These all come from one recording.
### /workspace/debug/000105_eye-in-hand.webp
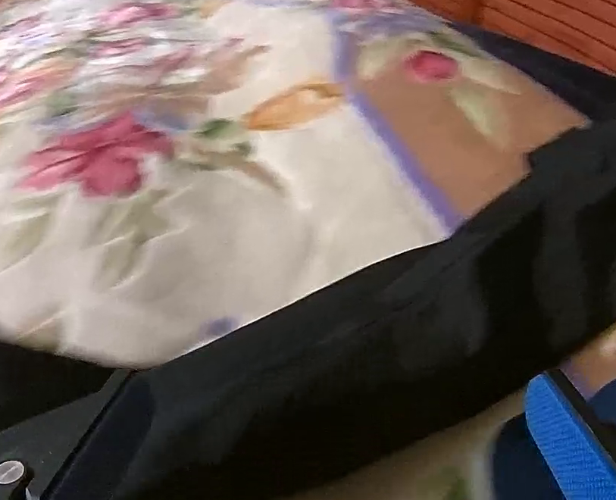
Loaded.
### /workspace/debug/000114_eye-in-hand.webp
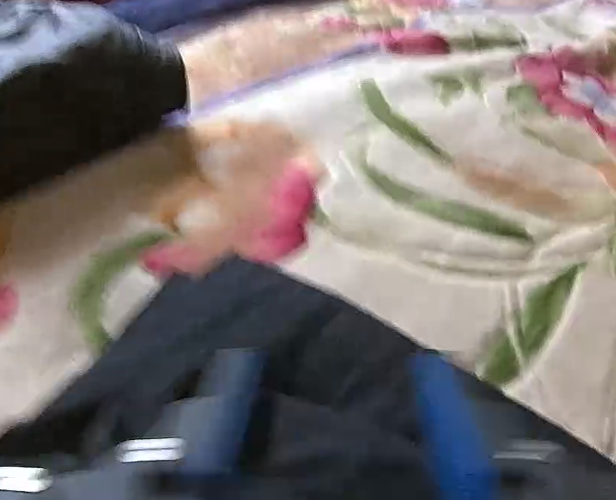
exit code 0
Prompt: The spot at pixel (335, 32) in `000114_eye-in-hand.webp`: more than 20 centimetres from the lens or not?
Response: yes

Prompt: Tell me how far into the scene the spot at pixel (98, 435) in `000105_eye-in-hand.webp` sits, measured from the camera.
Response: about 7.4 centimetres

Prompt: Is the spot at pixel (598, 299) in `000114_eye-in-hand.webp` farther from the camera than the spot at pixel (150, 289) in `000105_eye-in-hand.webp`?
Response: yes

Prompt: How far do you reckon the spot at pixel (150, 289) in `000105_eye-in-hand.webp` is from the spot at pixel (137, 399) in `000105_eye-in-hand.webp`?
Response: about 8.6 centimetres

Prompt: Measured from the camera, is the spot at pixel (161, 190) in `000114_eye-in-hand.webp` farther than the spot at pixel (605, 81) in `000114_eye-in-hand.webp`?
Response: no

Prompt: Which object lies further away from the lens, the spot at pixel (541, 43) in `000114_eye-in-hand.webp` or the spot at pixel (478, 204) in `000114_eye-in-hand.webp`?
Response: the spot at pixel (541, 43) in `000114_eye-in-hand.webp`

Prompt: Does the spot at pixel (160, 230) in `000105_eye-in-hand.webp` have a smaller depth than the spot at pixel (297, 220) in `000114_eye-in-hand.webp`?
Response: yes

